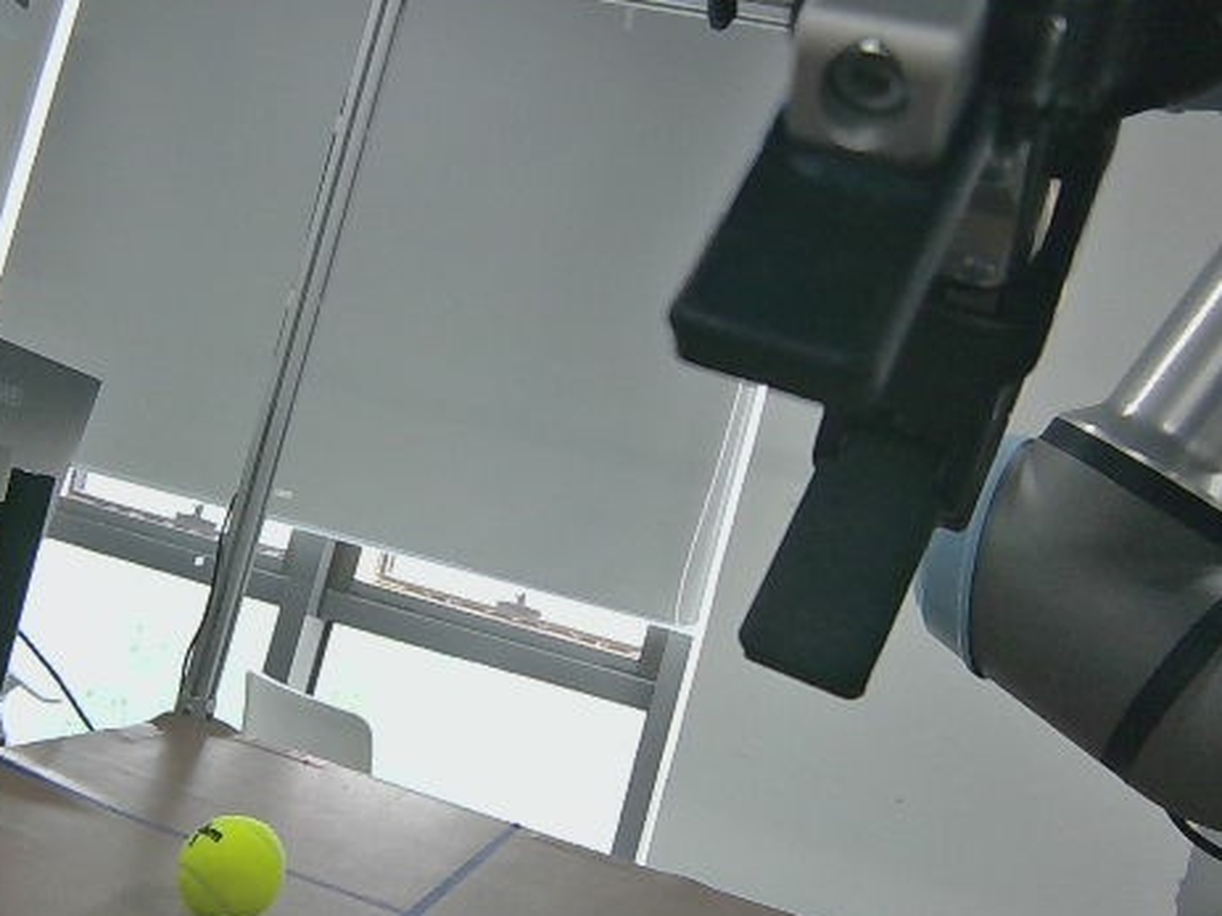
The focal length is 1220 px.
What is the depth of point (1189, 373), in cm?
52.8
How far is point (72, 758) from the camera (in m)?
1.071
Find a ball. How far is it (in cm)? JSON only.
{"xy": [230, 877], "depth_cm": 76.9}
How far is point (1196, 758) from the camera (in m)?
0.471
